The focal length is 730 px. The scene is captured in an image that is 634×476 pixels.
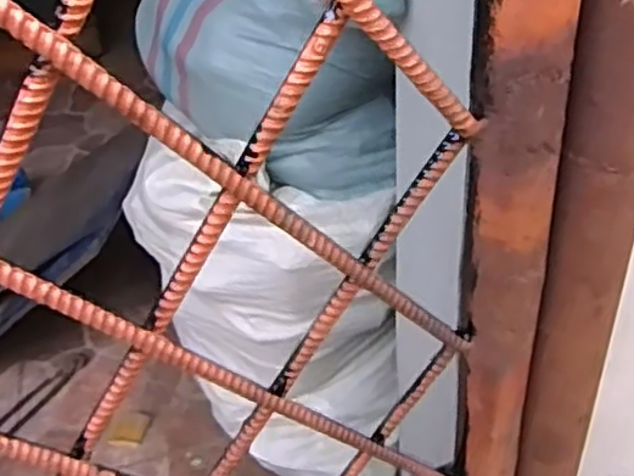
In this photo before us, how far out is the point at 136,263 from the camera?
1.69 meters

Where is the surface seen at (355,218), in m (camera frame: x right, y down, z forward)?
(0.054, -0.028, 0.978)

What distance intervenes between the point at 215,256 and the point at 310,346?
22.12 inches

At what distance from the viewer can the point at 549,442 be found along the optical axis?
54.0cm

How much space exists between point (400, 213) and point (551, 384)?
0.642 ft

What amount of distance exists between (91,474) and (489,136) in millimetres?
1191

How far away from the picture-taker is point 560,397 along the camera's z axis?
506 mm

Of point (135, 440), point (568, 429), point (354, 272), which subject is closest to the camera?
point (354, 272)

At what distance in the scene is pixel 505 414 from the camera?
0.50 metres

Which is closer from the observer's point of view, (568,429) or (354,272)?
(354,272)

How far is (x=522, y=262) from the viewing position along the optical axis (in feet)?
1.33

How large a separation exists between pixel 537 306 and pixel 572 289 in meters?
0.02

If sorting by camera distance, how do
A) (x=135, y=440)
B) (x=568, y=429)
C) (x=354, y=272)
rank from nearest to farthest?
(x=354, y=272), (x=568, y=429), (x=135, y=440)

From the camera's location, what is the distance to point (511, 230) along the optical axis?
388mm

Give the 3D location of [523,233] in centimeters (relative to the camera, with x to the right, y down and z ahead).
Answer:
(11.3, -0.3, 39.0)

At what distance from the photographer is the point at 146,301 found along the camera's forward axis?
1.68 m

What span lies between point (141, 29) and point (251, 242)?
1.090 feet

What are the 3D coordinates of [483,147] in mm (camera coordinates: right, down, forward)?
(84, -46, 359)

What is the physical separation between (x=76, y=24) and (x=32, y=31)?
17 mm

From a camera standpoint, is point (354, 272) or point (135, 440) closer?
point (354, 272)

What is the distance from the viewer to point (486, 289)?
1.385 feet

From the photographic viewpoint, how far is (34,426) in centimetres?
146.1
